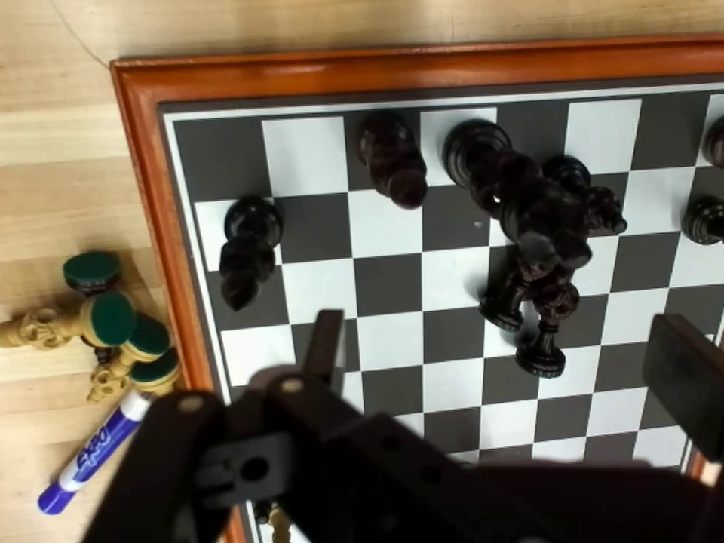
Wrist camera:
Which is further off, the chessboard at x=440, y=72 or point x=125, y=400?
Point x=125, y=400.
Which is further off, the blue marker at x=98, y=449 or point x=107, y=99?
The blue marker at x=98, y=449.
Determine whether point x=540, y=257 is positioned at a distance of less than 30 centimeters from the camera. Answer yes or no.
Yes.
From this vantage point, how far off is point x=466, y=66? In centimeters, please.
27.4 centimeters.
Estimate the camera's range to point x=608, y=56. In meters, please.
0.279 meters.
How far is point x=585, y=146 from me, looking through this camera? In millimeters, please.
295 millimeters.
